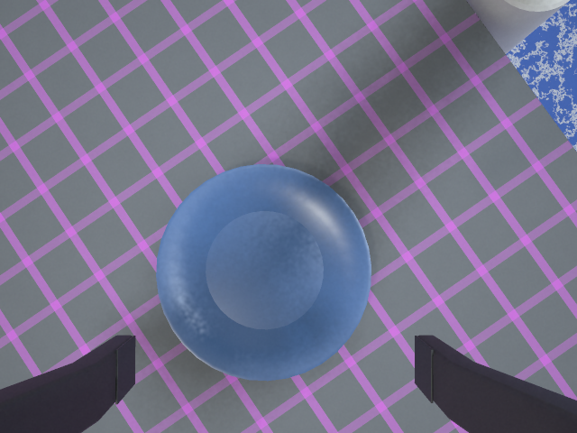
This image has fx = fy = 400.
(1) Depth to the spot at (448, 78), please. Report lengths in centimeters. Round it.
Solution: 36
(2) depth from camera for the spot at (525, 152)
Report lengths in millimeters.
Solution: 361
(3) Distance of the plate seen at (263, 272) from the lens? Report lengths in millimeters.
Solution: 356
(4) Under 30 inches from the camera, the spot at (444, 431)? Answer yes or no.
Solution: yes
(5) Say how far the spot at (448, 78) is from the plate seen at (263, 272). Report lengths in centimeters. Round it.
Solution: 24
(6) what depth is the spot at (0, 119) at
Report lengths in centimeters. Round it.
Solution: 37
